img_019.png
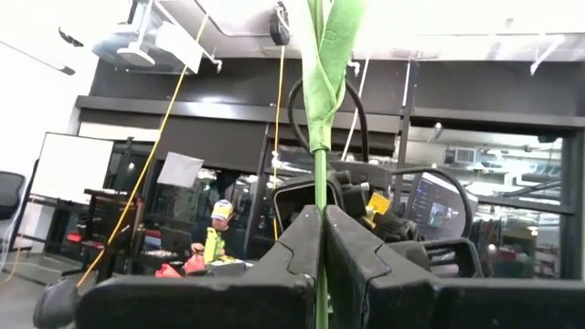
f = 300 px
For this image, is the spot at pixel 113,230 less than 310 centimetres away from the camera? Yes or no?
Yes.
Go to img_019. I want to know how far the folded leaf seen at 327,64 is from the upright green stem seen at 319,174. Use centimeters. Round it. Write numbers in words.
Four centimetres.
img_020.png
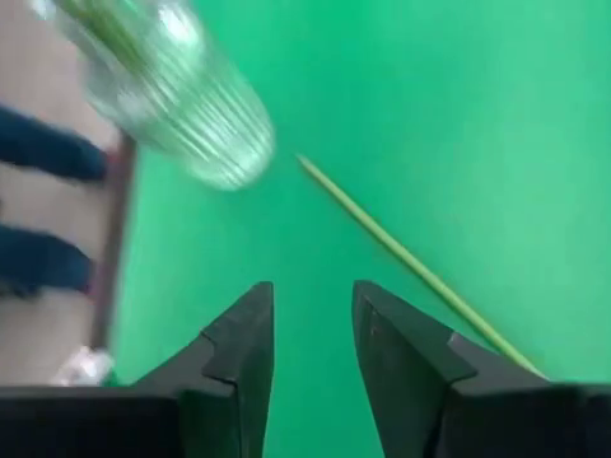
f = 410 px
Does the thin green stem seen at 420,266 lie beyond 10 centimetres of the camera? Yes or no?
Yes.
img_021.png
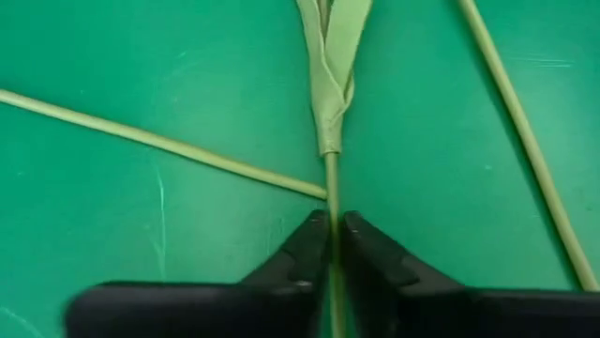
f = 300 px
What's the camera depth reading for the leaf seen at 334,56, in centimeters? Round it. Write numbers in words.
Twelve centimetres.
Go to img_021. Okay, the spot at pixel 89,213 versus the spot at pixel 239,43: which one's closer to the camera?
The spot at pixel 89,213.
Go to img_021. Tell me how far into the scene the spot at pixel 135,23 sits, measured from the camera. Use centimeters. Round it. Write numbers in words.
Thirteen centimetres.
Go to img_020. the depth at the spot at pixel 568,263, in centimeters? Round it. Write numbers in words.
Twenty centimetres.
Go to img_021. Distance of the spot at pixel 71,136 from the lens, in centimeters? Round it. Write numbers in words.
Twelve centimetres.
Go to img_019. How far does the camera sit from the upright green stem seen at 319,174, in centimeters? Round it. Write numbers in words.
Eleven centimetres.
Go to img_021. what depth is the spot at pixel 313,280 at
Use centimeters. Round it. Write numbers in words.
Six centimetres.
